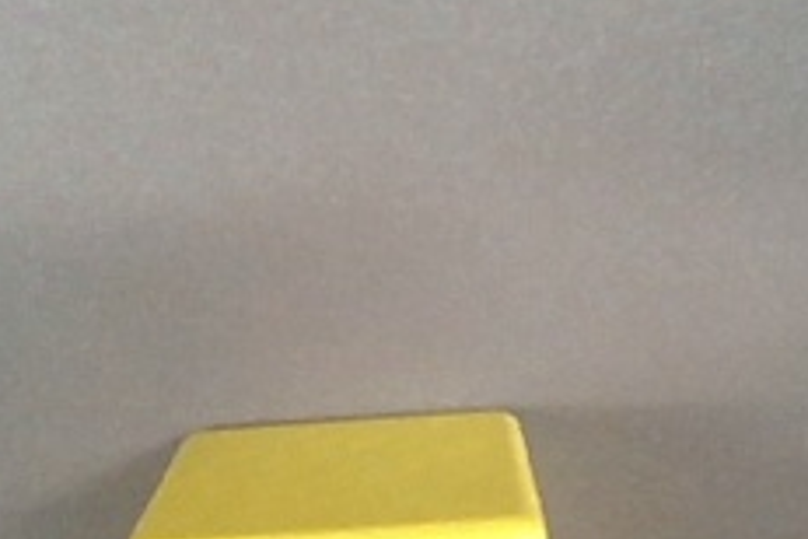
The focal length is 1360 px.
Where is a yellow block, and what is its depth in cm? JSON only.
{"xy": [410, 498], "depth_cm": 17.0}
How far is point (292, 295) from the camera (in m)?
0.202
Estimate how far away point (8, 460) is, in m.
0.209
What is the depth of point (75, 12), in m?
0.192
